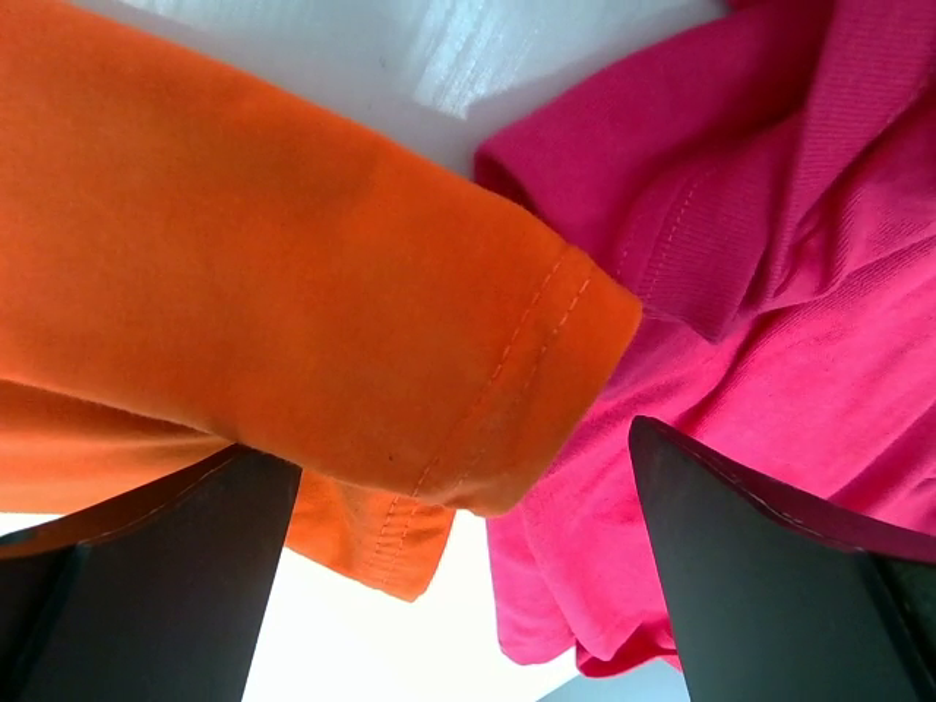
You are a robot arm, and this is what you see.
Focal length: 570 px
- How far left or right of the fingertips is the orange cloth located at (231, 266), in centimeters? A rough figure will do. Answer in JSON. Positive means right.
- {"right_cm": -4}
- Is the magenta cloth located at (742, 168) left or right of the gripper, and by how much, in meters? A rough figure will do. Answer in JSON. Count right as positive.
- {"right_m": 0.05}
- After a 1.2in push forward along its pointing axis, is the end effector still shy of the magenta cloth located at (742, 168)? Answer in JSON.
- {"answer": false}
